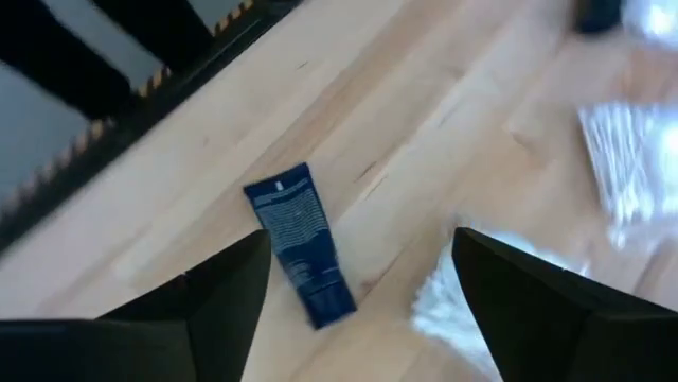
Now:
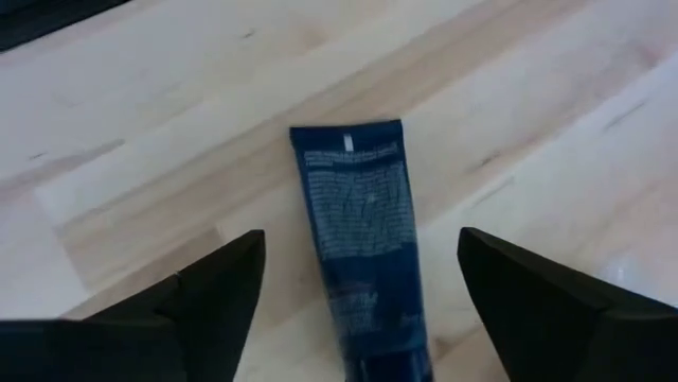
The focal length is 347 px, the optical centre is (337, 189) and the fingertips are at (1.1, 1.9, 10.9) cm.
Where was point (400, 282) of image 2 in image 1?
[321, 253]
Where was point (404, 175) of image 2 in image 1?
[314, 194]
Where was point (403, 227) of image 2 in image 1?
[317, 223]
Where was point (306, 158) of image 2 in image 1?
[256, 202]
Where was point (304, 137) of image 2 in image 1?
[252, 190]
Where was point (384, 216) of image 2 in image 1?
[305, 220]
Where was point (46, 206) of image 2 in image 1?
[116, 273]
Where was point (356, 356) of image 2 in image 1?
[304, 296]
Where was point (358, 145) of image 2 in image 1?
[285, 185]
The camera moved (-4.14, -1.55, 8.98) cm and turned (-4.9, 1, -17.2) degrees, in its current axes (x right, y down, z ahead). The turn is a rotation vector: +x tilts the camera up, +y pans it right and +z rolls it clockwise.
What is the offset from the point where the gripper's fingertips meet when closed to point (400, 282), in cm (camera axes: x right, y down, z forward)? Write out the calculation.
Match in image 1: (321, 253)
Lens distortion: small
Corrected for the turn = (321, 253) rotated by (4.9, -1, 17.2) degrees = (302, 215)
Shift in x = 302 − 400 = -98 px
Pixels from centre = 302 − 337 = -35 px
Depth = (focal length × move right − pixels from centre × move ahead) / shift = (347 × (-4.14) − (-35) × 8.98) / (-98) = (-1436.58 − (-314.3)) / (-98) = -1122.28 / (-98) = 11.5 cm
Right of the camera = (x − centre x) × depth / focal length = (400 − 337) × 11.5 / 347 = 2.1 cm
Down from the camera = (y − centre y) × depth / focal length = (282 − 189) × 11.5 / 347 = 3.1 cm
Offset = (right, down, depth) − fingertips = (2.1, 3.1, 11.5) − (1.1, 1.9, 10.9) = (1.0, 1.2, 0.6) cm
Between the fingers? maybe
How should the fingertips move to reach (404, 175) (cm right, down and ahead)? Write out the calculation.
Match in image 1: (314, 194)
Lens distortion: small
Corrected for the turn = (314, 194) rotated by (4.9, -1, 17.2) degrees = (312, 157)
Shift in x = 312 − 404 = -92 px
Pixels from centre = 312 − 337 = -25 px
Depth = (focal length × move right − pixels from centre × move ahead) / shift = (347 × (-4.14) − (-25) × 8.98) / (-92) = (-1436.58 − (-224.5)) / (-92) = -1212.08 / (-92) = 13.2 cm
Right of the camera = (x − centre x) × depth / focal length = (404 − 337) × 13.2 / 347 = 2.5 cm
Down from the camera = (y − centre y) × depth / focal length = (175 − 189) × 13.2 / 347 = -0.5 cm
Offset = (right, down, depth) − fingertips = (2.5, -0.5, 13.2) − (1.1, 1.9, 10.9) = (1.4, -2.4, 2.3) cm
Between the fingers? no
